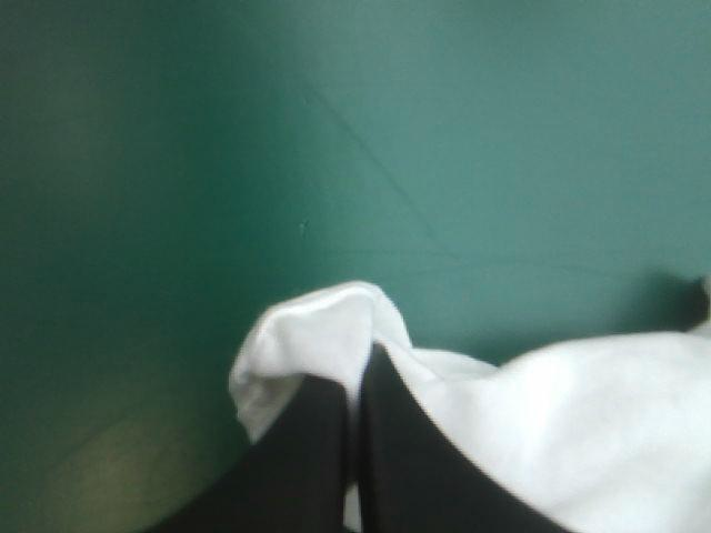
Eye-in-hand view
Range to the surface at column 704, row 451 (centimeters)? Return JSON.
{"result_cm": 16.3}

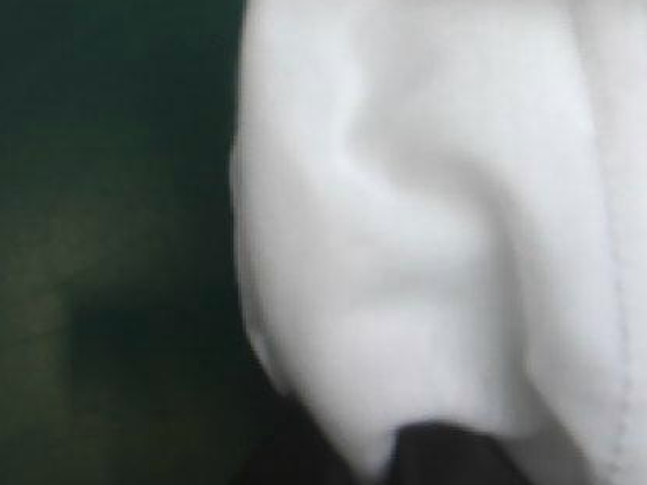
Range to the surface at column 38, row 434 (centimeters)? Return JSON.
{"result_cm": 13.1}

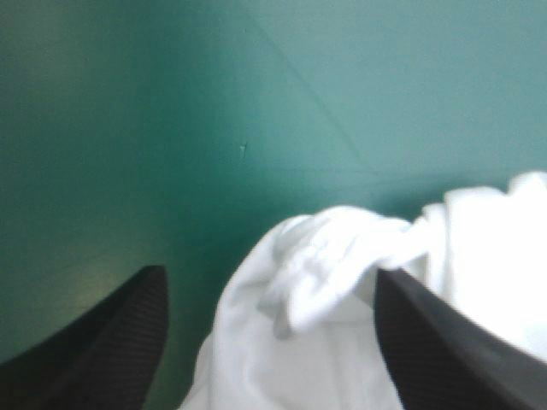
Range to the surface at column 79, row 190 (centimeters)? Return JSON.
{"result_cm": 17.5}

